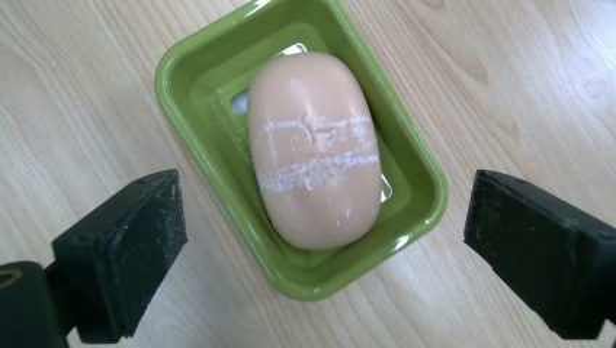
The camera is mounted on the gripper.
wondering how long the soap bar is
A rough figure will do. Spell it out. Eighty-nine millimetres.
How much jaw opening does the soap bar require? A rough figure will do. Spell it out. Fifty-five millimetres.
What's the distance to the soap bar from the camera position? A rough figure will do. Spell it out. One hundred thirty-two millimetres.
Could you estimate how far the soap dish is from the camera? A rough figure will do. Spell it out. One hundred forty-one millimetres.
